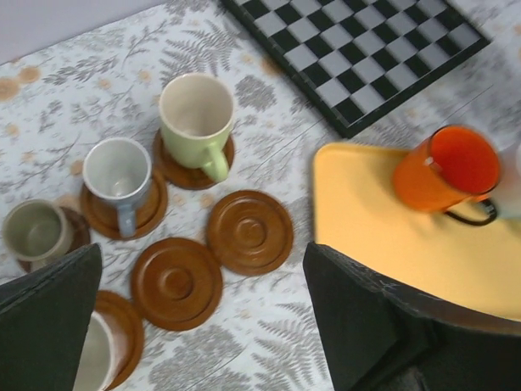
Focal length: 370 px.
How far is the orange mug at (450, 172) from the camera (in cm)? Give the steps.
Actual size: about 10.5 cm
Edges: (440, 211), (464, 126)
Size in pixels = sqrt((464 - 440)^2 + (211 - 126)^2) = 88 px
Distance from the camera = focal length * actual size / size in pixels = 370 * 10.5 / 88 = 44.1 cm
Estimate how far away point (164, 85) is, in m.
0.521
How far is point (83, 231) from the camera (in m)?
0.440
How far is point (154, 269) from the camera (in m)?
0.430
